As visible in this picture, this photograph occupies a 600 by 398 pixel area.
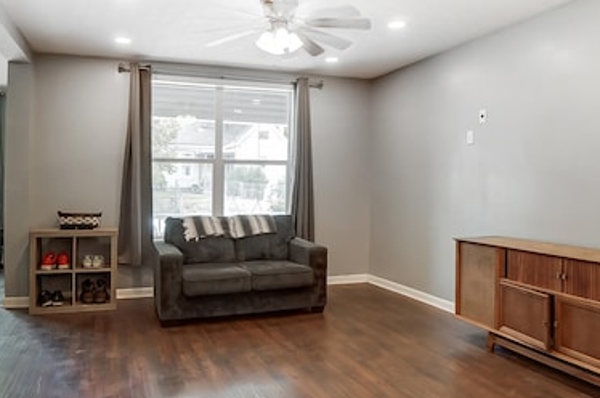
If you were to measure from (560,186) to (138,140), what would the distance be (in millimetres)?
4083

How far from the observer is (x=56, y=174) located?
5236mm

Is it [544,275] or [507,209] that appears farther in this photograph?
[507,209]

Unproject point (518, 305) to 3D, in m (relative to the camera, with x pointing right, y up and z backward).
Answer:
(1.58, -0.77, -3.59)

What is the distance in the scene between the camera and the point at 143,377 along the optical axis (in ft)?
10.5

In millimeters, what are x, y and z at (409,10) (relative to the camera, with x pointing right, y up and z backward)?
(867, 1493, -3975)

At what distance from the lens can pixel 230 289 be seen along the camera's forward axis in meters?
4.47

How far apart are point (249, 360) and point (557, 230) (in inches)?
101

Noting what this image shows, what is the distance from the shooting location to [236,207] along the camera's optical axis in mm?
6002

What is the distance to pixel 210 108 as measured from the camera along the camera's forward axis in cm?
586

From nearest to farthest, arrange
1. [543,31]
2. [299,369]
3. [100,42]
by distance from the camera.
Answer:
[299,369], [543,31], [100,42]

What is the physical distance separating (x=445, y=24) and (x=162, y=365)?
359 cm

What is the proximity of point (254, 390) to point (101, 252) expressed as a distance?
9.76 feet

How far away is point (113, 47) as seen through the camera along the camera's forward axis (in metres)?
4.98

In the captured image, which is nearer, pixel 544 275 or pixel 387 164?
pixel 544 275

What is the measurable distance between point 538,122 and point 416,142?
163cm

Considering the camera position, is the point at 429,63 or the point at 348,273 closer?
the point at 429,63

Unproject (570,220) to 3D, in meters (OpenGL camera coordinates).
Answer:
(2.04, -0.17, -3.78)

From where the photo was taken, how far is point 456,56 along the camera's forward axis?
4.96m

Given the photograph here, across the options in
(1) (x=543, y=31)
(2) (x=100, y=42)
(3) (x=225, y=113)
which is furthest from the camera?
(3) (x=225, y=113)

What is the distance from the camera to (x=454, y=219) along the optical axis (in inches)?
197

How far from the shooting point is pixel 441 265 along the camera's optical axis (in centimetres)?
512

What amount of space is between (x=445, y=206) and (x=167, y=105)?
329 centimetres
